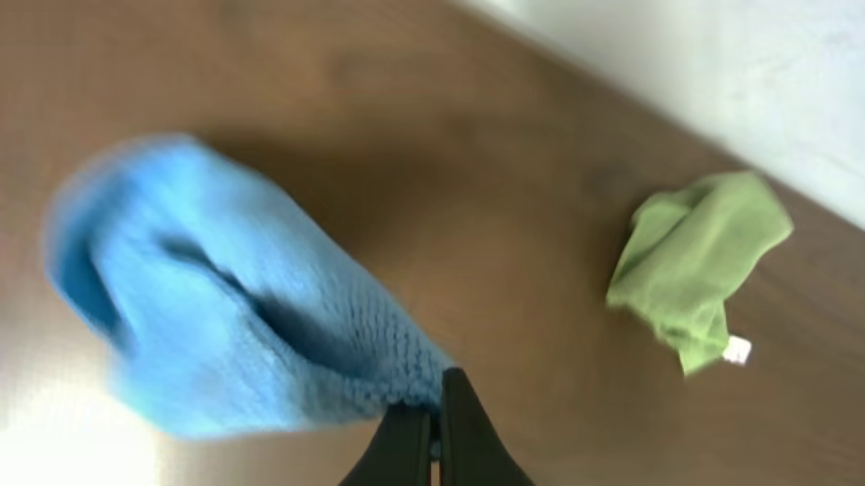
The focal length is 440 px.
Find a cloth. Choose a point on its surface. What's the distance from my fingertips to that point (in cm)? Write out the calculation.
Where the fingertips would meet: at (427, 401), depth ≈ 9.5 cm
Cloth: at (707, 227), depth ≈ 36.7 cm
Forward = object depth - fingertip depth = 36.7 - 9.5 = 27.2 cm
Right of the fingertips ≈ 23.5 cm
Down from the fingertips ≈ -4.6 cm
Straight-line distance = √(forward² + right² + down²) = √(27.2² + 23.5² + (-4.6)²) = 36.2 cm
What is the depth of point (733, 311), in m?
0.433
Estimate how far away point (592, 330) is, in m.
0.389
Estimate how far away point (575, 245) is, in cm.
38.9
